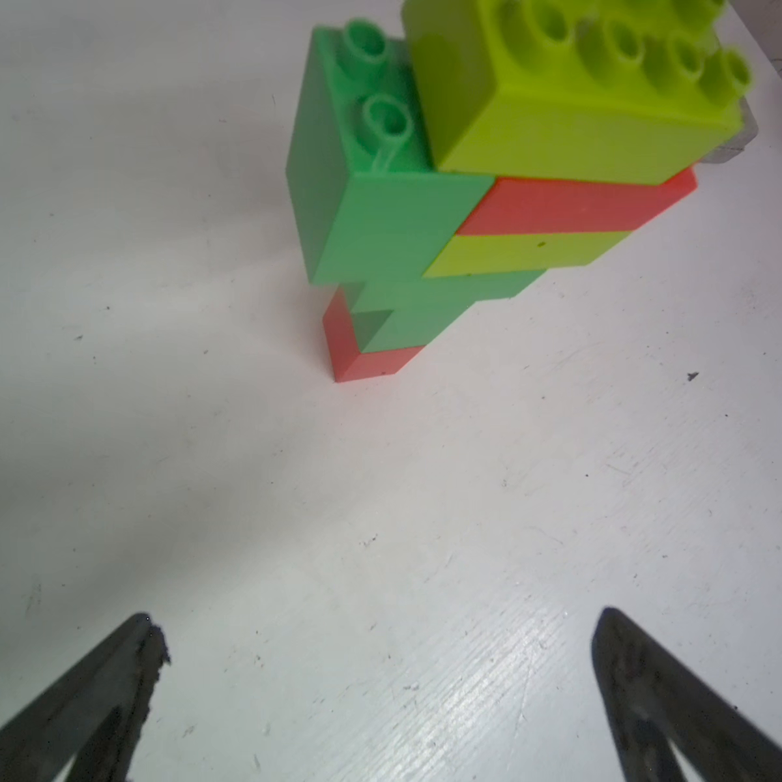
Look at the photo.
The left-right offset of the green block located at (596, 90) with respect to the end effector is 4 centimeters to the right.
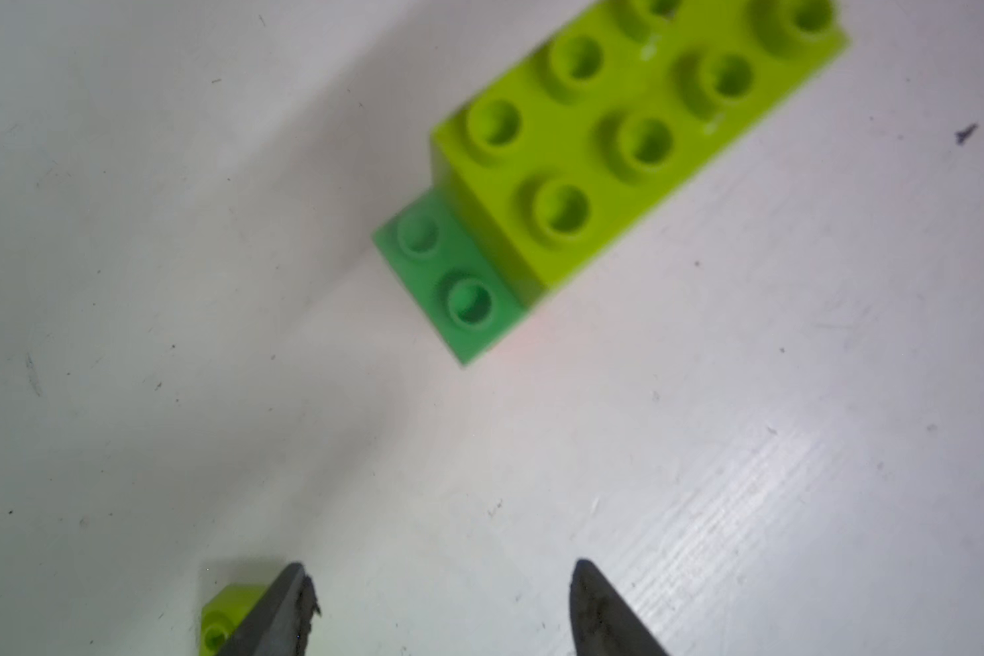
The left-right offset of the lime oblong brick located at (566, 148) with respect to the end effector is 2 centimeters to the right.
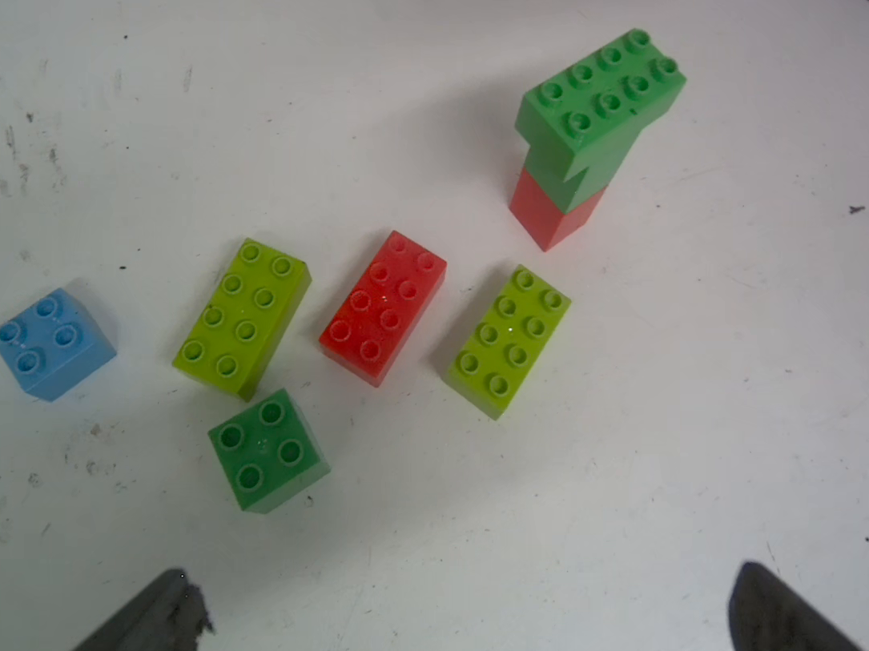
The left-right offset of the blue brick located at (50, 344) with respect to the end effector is 18 centimeters to the left.
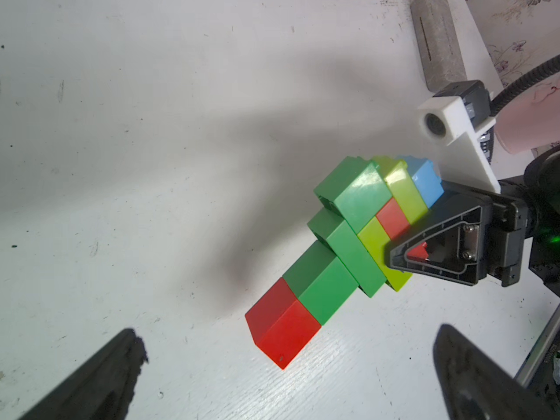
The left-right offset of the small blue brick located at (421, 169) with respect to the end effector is 10 centimeters to the right.
